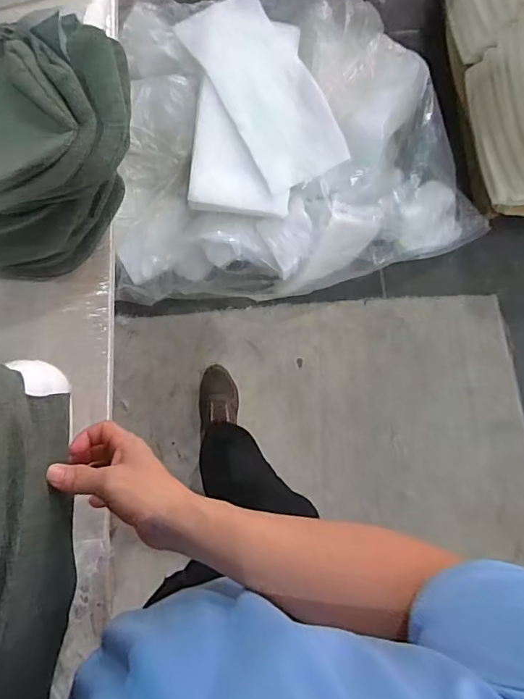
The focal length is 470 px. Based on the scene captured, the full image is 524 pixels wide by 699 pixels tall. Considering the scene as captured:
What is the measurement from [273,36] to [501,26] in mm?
657

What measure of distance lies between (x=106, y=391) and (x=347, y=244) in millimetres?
890

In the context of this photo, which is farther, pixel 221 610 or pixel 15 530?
pixel 221 610

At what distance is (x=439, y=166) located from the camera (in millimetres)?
1413

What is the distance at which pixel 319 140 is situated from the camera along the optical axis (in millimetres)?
1210

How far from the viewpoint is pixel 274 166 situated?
3.948ft

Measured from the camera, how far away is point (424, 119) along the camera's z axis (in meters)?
1.412

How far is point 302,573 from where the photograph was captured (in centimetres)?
43.4

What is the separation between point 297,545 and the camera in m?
0.439

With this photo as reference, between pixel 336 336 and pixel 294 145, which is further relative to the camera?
pixel 336 336

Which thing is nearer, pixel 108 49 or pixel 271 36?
pixel 108 49

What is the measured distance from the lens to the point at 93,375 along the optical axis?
64.7 centimetres

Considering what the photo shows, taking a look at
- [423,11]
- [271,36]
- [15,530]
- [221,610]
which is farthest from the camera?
[423,11]

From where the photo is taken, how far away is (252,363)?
1.413 metres

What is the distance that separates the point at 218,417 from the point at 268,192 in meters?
0.611

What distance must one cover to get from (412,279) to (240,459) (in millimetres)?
932

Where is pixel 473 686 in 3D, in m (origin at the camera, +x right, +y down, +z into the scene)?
(0.098, 0.157, 0.261)

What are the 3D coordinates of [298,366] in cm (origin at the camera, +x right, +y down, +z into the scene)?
(10.0, 4.2, 143.3)

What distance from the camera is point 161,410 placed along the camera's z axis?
4.532ft

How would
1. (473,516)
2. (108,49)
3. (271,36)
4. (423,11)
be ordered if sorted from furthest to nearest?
(423,11) → (473,516) → (271,36) → (108,49)

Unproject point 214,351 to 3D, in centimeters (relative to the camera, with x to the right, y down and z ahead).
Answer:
(-14.7, -0.1, 140.5)

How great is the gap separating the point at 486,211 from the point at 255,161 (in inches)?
30.51

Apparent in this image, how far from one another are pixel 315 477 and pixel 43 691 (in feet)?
3.148
